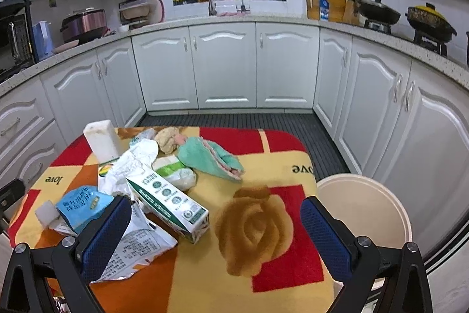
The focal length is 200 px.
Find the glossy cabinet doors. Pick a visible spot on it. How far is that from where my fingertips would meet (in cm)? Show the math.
Where the fingertips would meet: pixel (214, 196), depth ≈ 12.9 cm
Glossy cabinet doors: pixel (226, 66), depth ≈ 136.9 cm
Ahead = object depth - fingertip depth = 136.9 - 12.9 = 124.0 cm
Right of the fingertips ≈ 9.5 cm
Down from the fingertips ≈ -56.8 cm
Total distance = sqrt(ahead^2 + right^2 + down^2) = sqrt(124.0^2 + 9.5^2 + (-56.8)^2) = 136.7 cm
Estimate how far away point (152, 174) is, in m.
0.253
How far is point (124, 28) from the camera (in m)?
1.403
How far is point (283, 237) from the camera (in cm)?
22.4
